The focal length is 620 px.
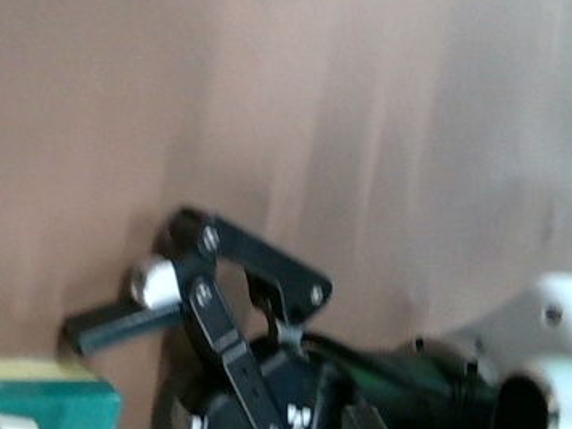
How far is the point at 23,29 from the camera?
0.585 feet

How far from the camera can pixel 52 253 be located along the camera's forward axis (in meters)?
0.199

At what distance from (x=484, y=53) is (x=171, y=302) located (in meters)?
0.279

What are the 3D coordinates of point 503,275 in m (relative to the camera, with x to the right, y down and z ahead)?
(0.155, 0.044, 0.474)

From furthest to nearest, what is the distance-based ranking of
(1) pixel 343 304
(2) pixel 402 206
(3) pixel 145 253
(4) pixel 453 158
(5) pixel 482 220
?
(5) pixel 482 220
(4) pixel 453 158
(2) pixel 402 206
(1) pixel 343 304
(3) pixel 145 253

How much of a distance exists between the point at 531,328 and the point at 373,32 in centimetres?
15.4

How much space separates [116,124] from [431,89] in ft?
0.686

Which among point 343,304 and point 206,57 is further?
point 343,304

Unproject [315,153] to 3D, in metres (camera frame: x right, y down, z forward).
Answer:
(0.013, -0.029, 0.294)

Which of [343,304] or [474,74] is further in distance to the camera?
[474,74]

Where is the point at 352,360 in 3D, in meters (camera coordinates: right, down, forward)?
(0.025, 0.056, 0.248)

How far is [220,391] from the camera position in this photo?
0.719ft

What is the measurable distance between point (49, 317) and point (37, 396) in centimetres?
3.6

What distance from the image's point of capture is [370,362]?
0.250 m

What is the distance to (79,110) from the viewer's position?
198mm

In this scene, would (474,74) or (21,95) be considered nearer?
(21,95)

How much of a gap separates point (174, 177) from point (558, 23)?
0.361m

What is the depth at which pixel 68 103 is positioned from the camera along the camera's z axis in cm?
19.4

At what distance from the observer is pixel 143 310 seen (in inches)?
8.31

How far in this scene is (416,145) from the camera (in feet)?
1.176

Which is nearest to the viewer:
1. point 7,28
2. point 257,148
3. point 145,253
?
point 7,28

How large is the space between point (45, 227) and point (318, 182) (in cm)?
14.0

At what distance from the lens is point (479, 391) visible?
0.248 metres
